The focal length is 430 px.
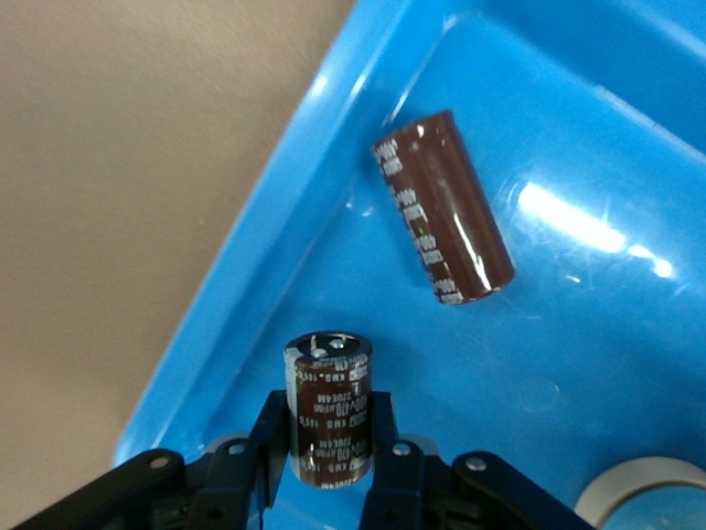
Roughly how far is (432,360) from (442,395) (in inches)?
0.66

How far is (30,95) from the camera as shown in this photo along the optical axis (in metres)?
0.169

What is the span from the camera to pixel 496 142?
15.8 centimetres

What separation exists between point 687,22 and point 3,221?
257 millimetres

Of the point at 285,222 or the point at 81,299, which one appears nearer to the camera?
the point at 285,222

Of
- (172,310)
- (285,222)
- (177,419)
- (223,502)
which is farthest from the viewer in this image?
(172,310)

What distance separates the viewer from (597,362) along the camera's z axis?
17.3 cm

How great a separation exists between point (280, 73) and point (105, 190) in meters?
0.087

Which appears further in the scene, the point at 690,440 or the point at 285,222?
the point at 690,440

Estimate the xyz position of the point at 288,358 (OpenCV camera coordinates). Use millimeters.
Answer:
(-23, 30, 143)

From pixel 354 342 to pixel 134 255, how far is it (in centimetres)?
10.3

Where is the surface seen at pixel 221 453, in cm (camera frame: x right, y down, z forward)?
(-3.7, 5.0, 11.7)

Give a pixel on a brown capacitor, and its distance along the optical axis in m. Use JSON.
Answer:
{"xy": [329, 381], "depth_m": 0.134}

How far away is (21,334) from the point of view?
0.632ft

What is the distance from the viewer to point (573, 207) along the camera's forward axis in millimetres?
161

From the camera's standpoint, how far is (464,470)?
0.107 metres

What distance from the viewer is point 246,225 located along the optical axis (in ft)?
0.458

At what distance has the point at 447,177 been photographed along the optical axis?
0.135 m
